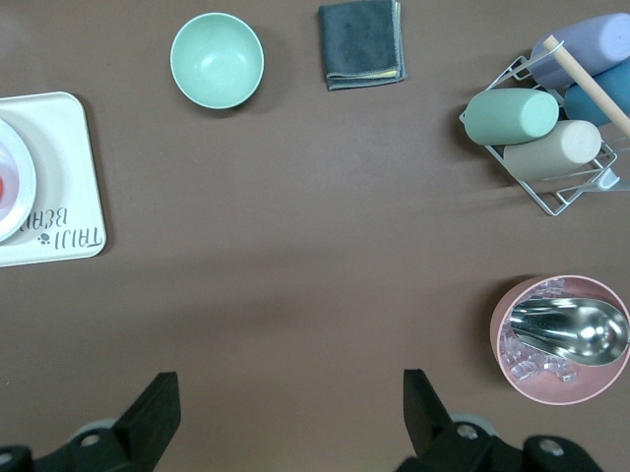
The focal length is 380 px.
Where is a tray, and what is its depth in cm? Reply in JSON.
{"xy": [64, 225], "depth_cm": 62.6}
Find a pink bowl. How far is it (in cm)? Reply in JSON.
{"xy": [545, 388], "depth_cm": 58.9}
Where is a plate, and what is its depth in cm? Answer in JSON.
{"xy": [18, 179], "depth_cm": 61.6}
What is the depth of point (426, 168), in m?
0.612
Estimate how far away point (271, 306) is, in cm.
64.0
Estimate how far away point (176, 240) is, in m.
0.628
